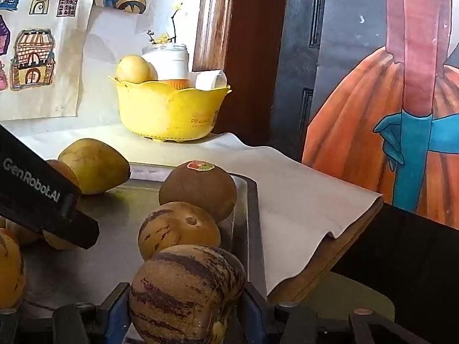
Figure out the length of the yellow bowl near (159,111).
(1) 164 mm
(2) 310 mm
1
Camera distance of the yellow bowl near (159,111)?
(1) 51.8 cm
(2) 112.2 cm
1
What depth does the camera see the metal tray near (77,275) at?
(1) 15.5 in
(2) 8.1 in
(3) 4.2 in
2
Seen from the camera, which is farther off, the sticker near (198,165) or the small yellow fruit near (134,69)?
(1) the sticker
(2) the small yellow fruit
2
